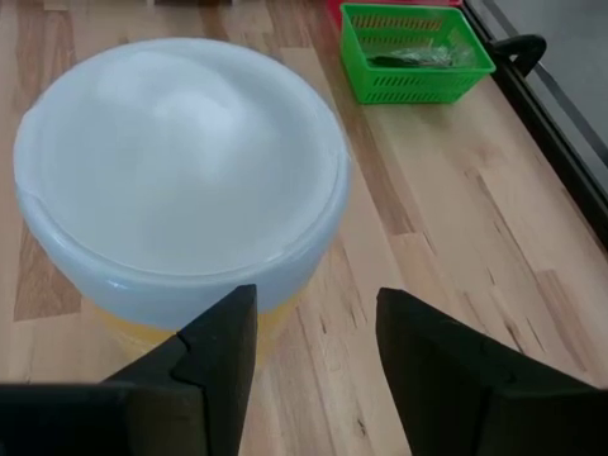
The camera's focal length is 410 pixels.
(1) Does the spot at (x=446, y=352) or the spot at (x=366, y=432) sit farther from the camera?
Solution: the spot at (x=366, y=432)
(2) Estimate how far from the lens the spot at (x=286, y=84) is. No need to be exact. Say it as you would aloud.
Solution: fifteen centimetres
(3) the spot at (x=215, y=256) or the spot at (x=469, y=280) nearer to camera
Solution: the spot at (x=215, y=256)
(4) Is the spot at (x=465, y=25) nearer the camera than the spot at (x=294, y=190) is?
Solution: no
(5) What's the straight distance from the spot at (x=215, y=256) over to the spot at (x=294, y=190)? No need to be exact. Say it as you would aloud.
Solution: three centimetres
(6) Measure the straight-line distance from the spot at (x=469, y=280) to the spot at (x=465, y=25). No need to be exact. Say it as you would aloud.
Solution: thirty-one centimetres
